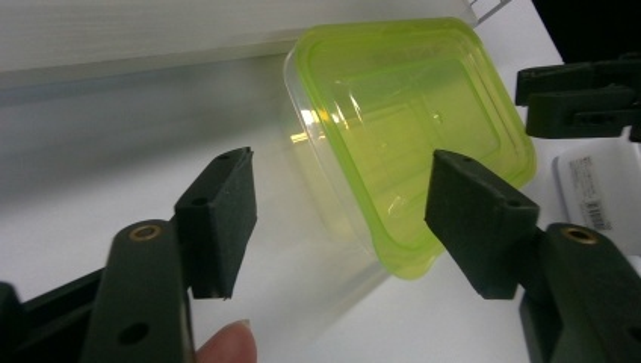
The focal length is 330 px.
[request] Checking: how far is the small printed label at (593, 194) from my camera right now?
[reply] 28 centimeters
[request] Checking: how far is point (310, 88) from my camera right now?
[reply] 13 centimeters
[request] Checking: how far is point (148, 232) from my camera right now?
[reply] 7 centimeters
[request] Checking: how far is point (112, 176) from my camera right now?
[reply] 13 centimeters
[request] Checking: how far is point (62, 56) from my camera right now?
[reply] 12 centimeters
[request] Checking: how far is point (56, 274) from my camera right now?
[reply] 11 centimeters
